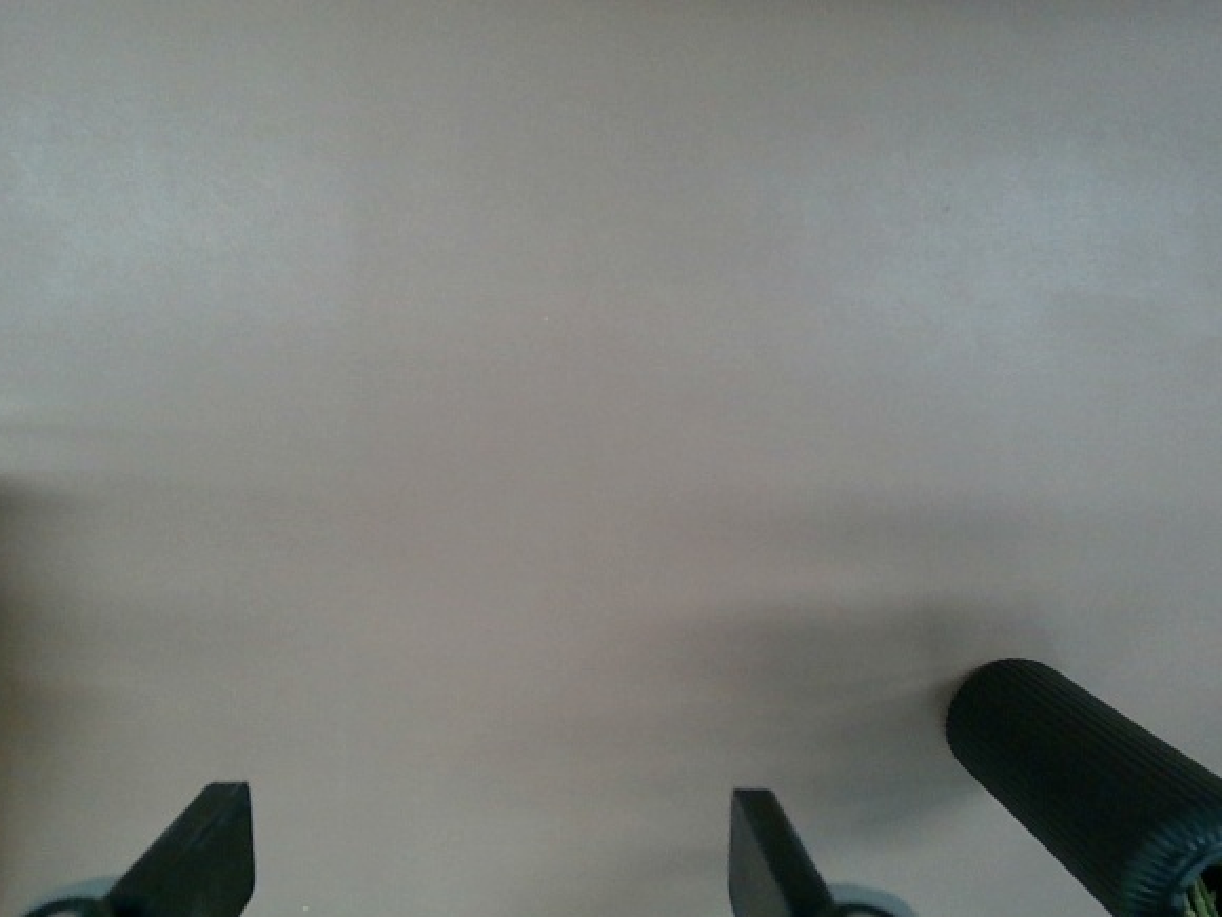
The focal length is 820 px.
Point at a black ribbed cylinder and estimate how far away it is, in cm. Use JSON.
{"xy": [1121, 806], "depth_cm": 42.9}
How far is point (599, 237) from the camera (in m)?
0.512
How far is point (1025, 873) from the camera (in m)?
0.625
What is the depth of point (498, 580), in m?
0.559
